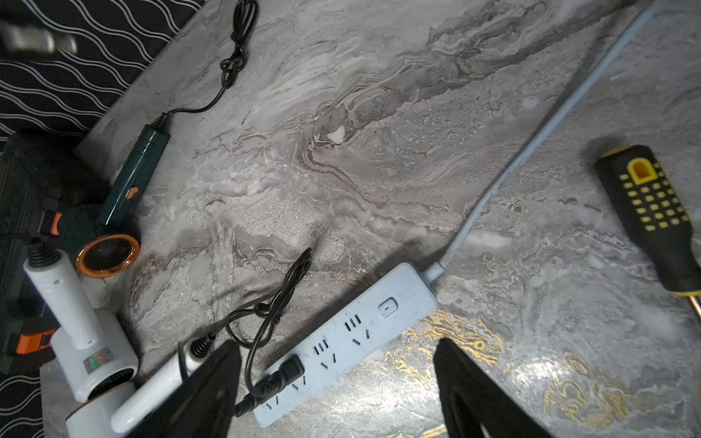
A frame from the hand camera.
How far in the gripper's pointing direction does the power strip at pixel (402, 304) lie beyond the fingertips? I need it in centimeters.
Measured along the approach axis, the fingertips are short of the power strip at pixel (402, 304) by 9.6 cm.
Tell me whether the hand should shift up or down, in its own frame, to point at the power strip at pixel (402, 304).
In the gripper's frame, the vertical direction toward the power strip at pixel (402, 304) is down.
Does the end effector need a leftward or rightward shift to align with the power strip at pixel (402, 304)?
The power strip at pixel (402, 304) is positioned to the gripper's right.
